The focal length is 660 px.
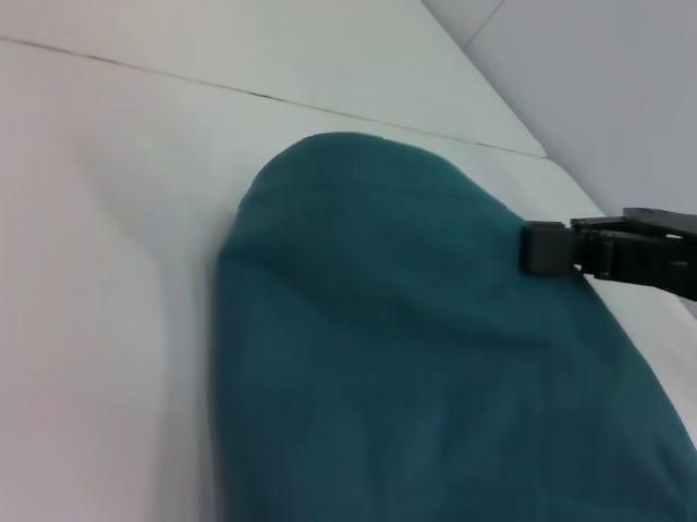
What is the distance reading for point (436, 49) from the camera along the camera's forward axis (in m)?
0.776

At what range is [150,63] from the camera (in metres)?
0.358

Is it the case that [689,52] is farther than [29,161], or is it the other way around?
[689,52]

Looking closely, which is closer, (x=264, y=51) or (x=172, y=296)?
(x=172, y=296)

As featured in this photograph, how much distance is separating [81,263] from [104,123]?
0.292 feet

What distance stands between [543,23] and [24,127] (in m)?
0.693

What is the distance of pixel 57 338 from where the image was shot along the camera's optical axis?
211 millimetres

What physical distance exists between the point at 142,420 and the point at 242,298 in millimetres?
65

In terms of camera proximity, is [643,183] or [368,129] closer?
[368,129]

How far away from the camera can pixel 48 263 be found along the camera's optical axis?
22.8cm

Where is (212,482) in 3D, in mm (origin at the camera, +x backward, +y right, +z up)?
(-211, -41, -69)

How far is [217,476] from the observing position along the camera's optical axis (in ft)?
0.699

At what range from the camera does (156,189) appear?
0.290 m

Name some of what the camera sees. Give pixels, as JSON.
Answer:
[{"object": "shirt", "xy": [414, 360]}]

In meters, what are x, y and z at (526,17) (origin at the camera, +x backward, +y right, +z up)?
(-0.816, 0.225, 0.303)

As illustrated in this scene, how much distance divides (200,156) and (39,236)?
11.1cm

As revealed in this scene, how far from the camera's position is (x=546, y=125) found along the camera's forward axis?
805mm

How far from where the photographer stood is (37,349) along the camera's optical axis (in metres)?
0.204
